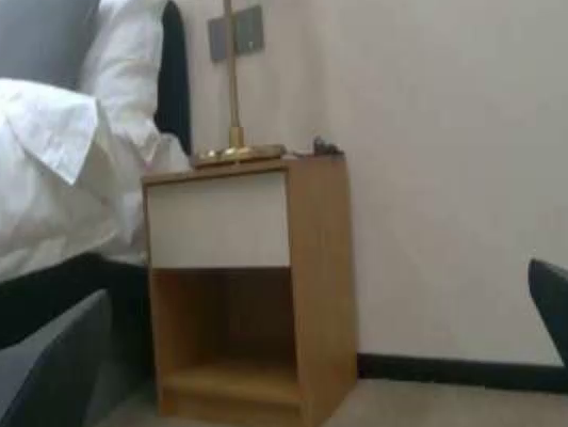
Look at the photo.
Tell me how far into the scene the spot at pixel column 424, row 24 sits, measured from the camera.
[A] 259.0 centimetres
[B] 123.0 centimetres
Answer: [B] 123.0 centimetres
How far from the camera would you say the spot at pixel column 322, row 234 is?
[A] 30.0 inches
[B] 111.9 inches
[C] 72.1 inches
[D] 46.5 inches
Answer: [D] 46.5 inches
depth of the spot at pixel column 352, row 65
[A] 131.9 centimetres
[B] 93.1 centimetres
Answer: [A] 131.9 centimetres
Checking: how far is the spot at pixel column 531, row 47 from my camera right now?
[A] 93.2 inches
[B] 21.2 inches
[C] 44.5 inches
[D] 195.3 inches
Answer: [C] 44.5 inches
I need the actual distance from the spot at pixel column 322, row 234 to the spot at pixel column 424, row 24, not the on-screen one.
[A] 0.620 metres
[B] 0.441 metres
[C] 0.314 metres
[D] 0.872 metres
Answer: [B] 0.441 metres
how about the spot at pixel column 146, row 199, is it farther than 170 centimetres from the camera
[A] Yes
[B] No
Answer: [B] No
